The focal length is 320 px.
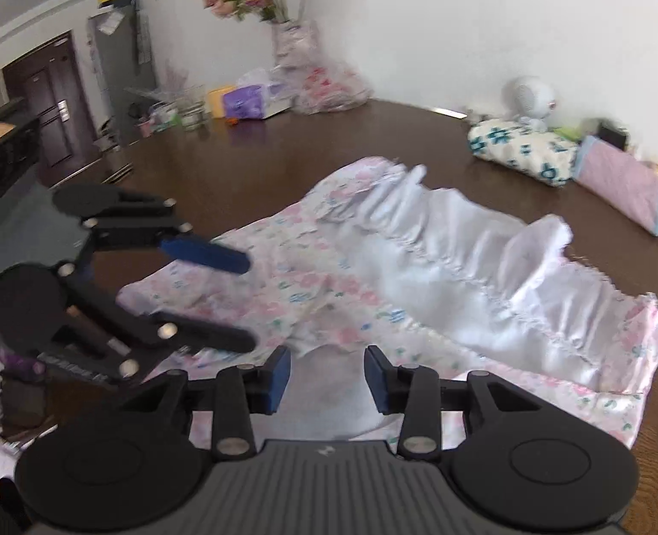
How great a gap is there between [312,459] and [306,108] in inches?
28.73

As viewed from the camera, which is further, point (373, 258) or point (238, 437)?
point (373, 258)

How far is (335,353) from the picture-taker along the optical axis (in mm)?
198

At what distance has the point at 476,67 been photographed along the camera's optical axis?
1.700 feet

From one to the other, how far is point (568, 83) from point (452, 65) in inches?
10.29

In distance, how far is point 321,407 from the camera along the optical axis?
0.17m

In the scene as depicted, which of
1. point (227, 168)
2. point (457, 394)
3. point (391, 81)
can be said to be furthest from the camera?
point (391, 81)

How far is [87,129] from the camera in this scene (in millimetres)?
2866

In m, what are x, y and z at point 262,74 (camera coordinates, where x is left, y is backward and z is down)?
(0.155, -0.643, -0.453)

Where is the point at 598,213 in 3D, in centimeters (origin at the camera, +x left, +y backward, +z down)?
(-35.1, -30.2, -7.3)

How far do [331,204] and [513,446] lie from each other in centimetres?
29.3

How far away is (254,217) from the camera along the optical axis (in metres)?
0.34

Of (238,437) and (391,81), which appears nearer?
(238,437)

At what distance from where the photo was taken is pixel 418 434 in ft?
0.20

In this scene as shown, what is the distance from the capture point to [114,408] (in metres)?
0.06

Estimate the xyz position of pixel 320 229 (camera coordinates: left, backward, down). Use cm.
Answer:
(0.8, -29.7, -3.6)

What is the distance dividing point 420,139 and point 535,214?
257mm

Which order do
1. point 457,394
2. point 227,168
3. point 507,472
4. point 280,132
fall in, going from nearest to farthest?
point 507,472 < point 457,394 < point 227,168 < point 280,132

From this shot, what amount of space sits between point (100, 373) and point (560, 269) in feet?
1.06

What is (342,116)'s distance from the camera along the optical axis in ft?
2.06

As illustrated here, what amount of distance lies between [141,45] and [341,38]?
8.774ft

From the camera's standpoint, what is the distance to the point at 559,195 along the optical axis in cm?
33.6

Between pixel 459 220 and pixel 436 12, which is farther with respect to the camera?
pixel 436 12
